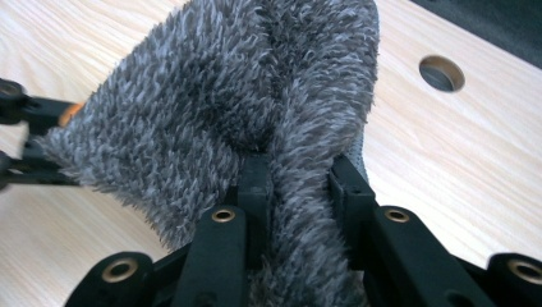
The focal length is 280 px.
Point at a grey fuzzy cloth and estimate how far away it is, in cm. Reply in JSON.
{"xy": [246, 79], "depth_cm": 9.7}
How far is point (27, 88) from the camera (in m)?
0.239
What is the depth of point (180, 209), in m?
0.103
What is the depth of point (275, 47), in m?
0.100
